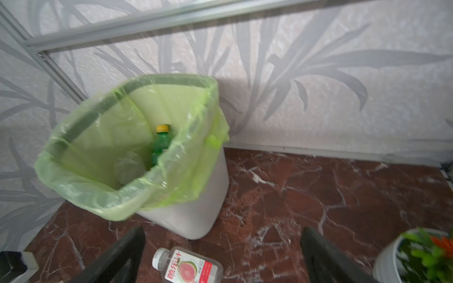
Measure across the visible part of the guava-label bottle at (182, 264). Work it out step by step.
Real size ~ 15.8 cm
Edges: (152, 264), (221, 264)
Size in the image = 221 - 152 = 69 px
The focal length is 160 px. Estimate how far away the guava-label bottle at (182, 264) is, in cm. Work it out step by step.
Distance from the camera = focal length * real size / size in the image = 160 * 15.8 / 69 = 36.6 cm
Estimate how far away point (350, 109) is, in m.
0.399
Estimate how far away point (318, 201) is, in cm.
40.4
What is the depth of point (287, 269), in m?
0.336
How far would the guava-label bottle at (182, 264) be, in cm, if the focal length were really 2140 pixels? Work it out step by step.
Distance from the camera = focal length * real size / size in the image = 2140 * 15.8 / 69 = 490.0 cm
